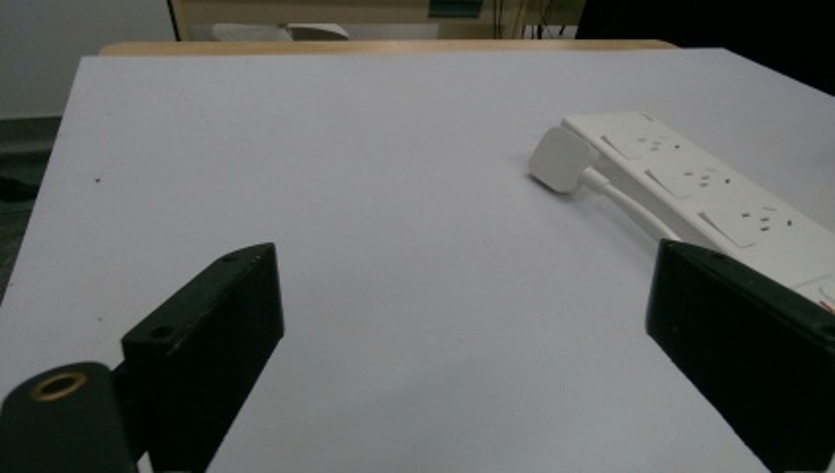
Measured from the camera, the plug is 278 mm away.
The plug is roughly 33 mm across.
